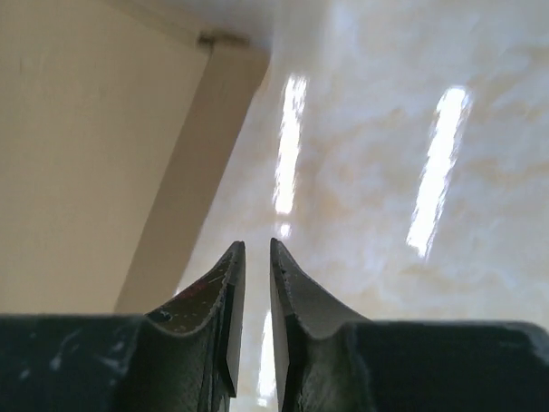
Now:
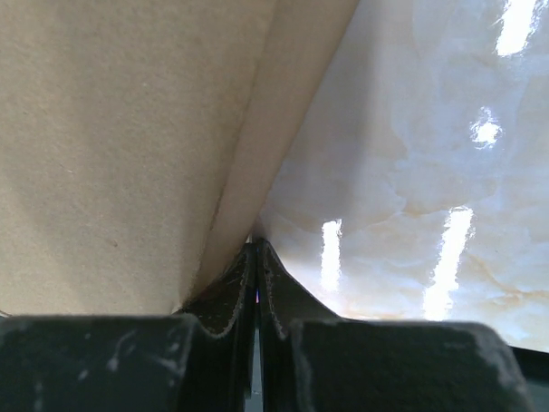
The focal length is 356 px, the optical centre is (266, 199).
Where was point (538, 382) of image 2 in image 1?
out of view
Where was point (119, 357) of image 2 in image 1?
on the gripper
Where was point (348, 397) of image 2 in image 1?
on the gripper
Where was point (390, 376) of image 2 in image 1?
on the gripper
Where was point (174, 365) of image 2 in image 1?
on the gripper
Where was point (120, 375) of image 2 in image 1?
on the gripper
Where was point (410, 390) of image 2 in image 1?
on the gripper
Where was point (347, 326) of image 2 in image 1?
on the gripper
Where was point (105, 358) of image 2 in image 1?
on the gripper
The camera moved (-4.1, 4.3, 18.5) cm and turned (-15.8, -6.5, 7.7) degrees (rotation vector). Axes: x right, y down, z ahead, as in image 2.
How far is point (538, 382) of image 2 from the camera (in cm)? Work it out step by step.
Match in image 1: out of view, so can't triangulate
Estimated depth ~ 15.2 cm
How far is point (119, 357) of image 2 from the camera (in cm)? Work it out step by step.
Match in image 1: it moves with the camera, so can't triangulate
Estimated depth ~ 3.1 cm
